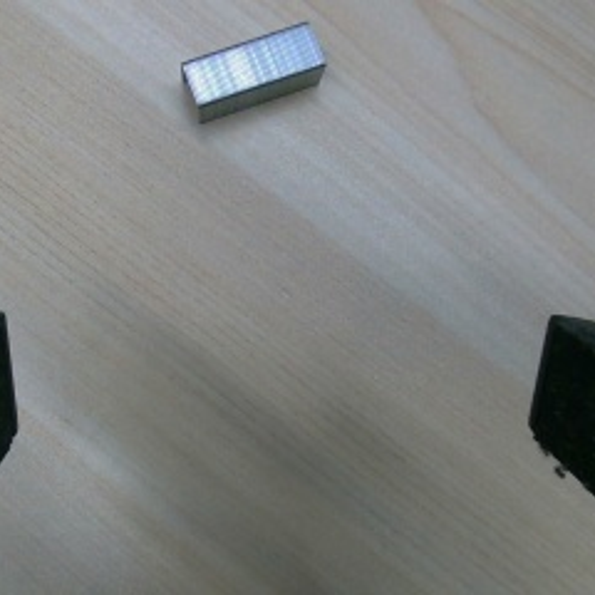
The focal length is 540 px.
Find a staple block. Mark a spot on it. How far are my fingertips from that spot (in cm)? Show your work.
Where the fingertips would meet: at (267, 328), depth ~ 11.2 cm
Staple block: at (254, 70), depth ~ 13.2 cm
Ahead = object depth - fingertip depth = 13.2 - 11.2 = 2.0 cm
Right of the fingertips ~ -0.2 cm
Down from the fingertips ~ -6.2 cm
Total distance = sqrt(ahead**2 + right**2 + down**2) = sqrt(2.0**2 + (-0.2)**2 + (-6.2)**2) = 6.5 cm
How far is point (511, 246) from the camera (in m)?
0.14
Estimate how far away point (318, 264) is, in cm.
13.8
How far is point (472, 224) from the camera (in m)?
0.14
